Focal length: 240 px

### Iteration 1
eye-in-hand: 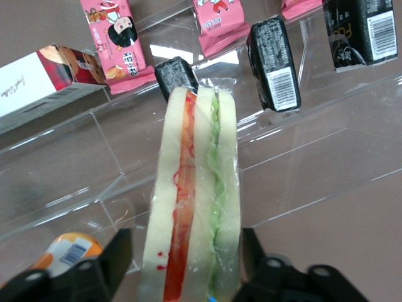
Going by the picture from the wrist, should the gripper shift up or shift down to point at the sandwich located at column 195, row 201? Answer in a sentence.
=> In the gripper's camera frame, the direction toward the sandwich located at column 195, row 201 is up.

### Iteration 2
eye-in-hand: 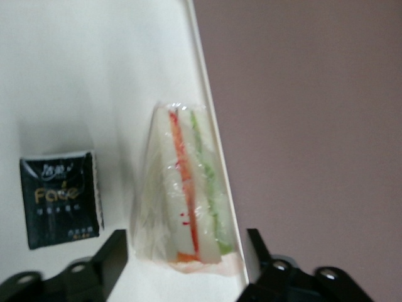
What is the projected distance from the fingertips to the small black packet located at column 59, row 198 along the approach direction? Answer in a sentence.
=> Along where the gripper points, the separation between its tips and the small black packet located at column 59, row 198 is 4 cm.
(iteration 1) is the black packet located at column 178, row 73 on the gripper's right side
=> no
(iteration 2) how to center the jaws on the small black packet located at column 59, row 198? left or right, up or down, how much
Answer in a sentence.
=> Lining up the fingers on the small black packet located at column 59, row 198 means moving them 11 cm left and 1 cm up.
